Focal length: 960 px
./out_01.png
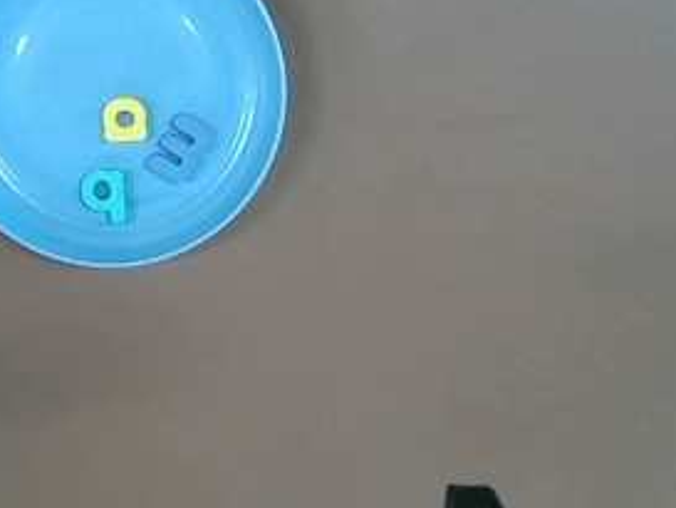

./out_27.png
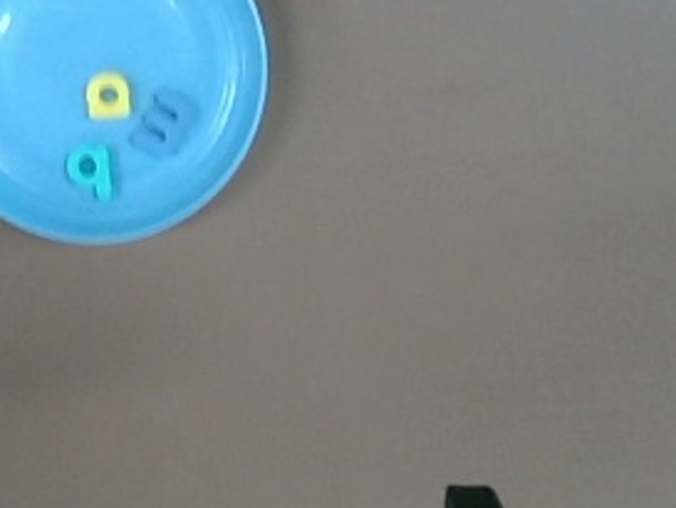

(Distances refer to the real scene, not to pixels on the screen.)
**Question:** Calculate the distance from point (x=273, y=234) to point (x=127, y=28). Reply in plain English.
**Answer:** The straight-line distance between point (x=273, y=234) and point (x=127, y=28) is 15.0 cm.

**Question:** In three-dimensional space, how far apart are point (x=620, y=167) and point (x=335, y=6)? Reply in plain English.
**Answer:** Taking depth into account, point (x=620, y=167) and point (x=335, y=6) are 19.7 cm apart.

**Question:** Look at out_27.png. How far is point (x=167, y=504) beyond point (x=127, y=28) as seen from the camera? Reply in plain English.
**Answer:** Along the optical axis, point (x=167, y=504) is offset behind point (x=127, y=28) by 8.7 cm.

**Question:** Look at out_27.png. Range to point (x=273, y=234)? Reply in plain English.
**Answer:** The distance between the camera and point (x=273, y=234) comes out to 58.0 cm.

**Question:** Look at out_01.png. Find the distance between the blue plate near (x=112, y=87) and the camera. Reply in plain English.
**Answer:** From where the picture was taken, the blue plate near (x=112, y=87) is about 53.2 cm away.

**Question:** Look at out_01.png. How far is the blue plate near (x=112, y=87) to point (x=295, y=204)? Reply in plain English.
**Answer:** In the real scene, the blue plate near (x=112, y=87) and point (x=295, y=204) are separated by 12.6 cm, point to point.

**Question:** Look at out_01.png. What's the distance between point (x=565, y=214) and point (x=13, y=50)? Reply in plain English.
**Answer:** A straight line from point (x=565, y=214) to point (x=13, y=50) would be 33.6 cm long.

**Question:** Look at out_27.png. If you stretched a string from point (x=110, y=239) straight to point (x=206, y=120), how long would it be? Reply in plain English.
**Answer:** Taking depth into account, point (x=110, y=239) and point (x=206, y=120) are 8.8 cm apart.

